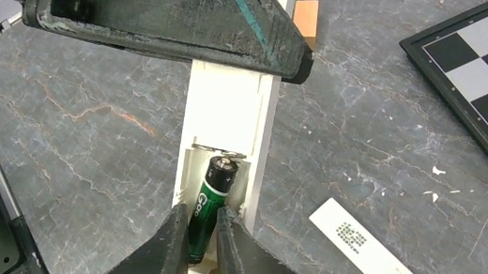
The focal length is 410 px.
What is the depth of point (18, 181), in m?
0.453
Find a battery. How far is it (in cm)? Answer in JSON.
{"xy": [222, 169], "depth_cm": 13.5}
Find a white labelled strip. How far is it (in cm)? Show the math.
Location: (380, 266)
Opposite edges: (353, 264), (376, 240)
Size in the image = √((376 − 353)² + (264 − 240)²) = 33 px
Real size ≈ 2.8 cm
Depth = focal length × real size / size in the image = 410 × 2.8 / 33 = 34.8 cm
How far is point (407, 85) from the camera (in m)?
0.397
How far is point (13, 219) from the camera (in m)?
0.433
